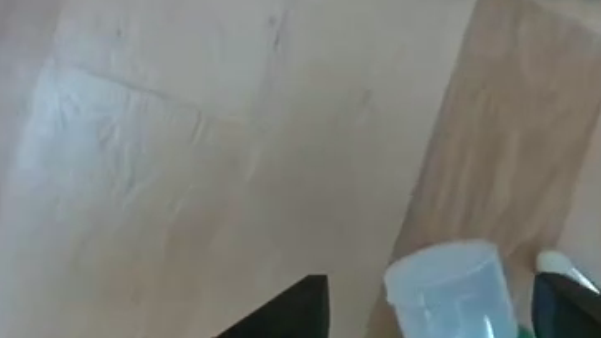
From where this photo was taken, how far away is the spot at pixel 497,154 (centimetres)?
~13.6 centimetres
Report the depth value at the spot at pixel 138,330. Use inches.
~5.0 inches
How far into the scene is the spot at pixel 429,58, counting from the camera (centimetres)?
~13.3 centimetres
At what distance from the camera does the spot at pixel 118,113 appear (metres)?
~0.124 metres
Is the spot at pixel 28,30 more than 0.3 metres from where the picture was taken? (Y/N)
N
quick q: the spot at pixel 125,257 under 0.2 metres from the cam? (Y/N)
Y
